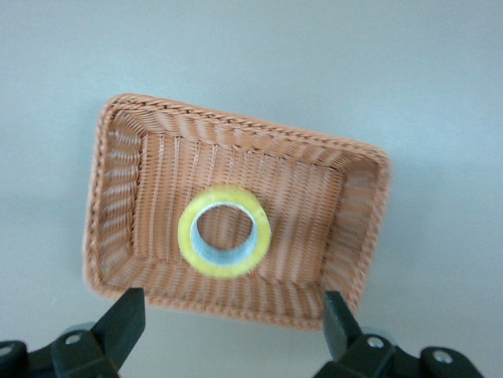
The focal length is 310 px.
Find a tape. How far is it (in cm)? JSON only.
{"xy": [215, 263], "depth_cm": 38.1}
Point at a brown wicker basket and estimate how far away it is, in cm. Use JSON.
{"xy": [320, 185], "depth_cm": 42.0}
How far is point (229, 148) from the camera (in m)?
0.41
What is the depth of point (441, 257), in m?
0.46
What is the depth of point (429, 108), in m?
0.42
